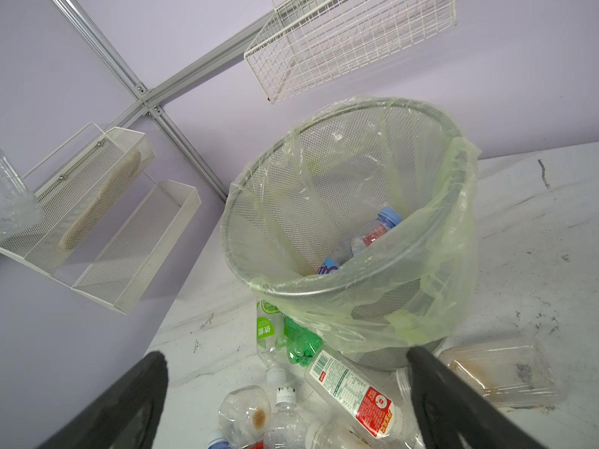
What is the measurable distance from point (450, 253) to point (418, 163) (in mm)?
140

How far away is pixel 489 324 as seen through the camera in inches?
14.82

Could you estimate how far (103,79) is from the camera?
623 mm

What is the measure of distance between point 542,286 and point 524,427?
0.173 meters

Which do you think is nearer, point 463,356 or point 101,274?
point 463,356

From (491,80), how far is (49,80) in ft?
3.005

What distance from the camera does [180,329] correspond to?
2.108 feet

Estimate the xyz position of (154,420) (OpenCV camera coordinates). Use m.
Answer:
(-0.050, 0.063, 0.086)

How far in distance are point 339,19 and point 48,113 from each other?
0.657 metres

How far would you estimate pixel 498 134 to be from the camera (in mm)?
522

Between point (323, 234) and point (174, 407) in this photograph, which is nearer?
point (323, 234)

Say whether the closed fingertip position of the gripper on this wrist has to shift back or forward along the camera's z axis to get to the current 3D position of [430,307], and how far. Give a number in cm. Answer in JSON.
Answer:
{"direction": "forward", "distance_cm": 12.6}

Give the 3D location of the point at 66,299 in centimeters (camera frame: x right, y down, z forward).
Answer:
(-53.4, 16.1, 54.7)

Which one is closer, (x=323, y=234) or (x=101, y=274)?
(x=323, y=234)

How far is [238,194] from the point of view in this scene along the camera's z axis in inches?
13.56

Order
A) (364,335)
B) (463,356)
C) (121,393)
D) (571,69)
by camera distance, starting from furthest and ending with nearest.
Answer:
(571,69) → (463,356) → (364,335) → (121,393)

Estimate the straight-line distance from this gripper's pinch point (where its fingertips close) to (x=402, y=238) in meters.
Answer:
0.126

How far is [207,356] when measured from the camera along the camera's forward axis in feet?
1.818

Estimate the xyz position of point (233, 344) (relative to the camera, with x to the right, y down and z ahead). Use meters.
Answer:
(-0.145, 0.241, 0.544)

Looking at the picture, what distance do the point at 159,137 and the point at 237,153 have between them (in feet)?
0.797

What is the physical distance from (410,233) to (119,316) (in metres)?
0.745

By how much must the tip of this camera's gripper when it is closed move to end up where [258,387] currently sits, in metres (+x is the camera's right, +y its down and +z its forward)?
(-0.064, 0.209, 0.335)

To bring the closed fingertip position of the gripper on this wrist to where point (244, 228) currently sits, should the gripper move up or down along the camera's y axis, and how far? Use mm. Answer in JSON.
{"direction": "up", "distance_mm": 44}

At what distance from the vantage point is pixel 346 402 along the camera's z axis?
0.337 m

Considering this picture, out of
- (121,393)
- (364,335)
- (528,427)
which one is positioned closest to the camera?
(121,393)

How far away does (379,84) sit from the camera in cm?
51.3

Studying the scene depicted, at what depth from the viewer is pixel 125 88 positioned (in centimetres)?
66.8
